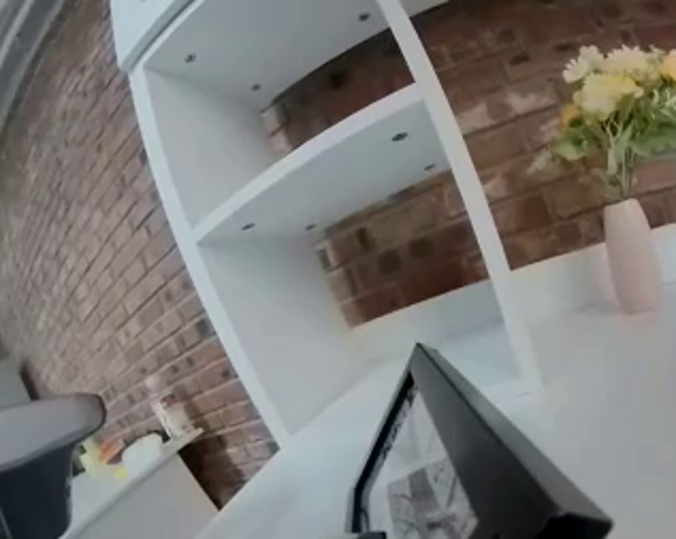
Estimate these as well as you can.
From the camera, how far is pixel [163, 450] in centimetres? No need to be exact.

72

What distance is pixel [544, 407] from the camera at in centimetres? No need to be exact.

18

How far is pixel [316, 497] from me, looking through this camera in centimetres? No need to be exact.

20

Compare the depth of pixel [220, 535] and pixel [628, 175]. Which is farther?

pixel [628, 175]

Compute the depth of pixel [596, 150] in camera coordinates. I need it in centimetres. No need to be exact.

31

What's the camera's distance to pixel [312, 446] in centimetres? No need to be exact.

29

